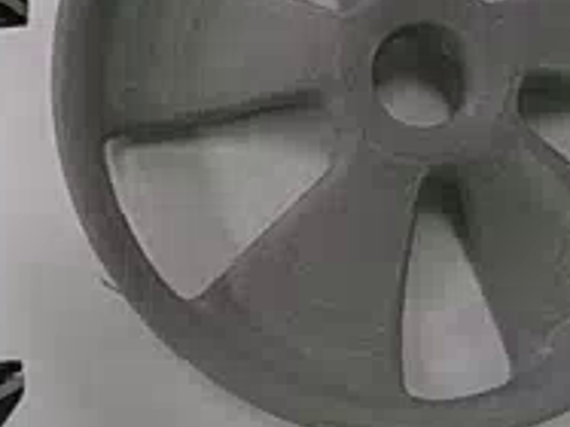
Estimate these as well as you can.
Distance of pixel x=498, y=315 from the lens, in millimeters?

Close to 290 mm.

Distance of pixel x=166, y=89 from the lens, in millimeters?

Close to 278 mm.

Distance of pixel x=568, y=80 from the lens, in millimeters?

Close to 269 mm.

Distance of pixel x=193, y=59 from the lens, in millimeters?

Close to 274 mm.

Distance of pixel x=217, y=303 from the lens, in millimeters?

Close to 279 mm.

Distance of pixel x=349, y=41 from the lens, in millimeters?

Close to 250 mm.

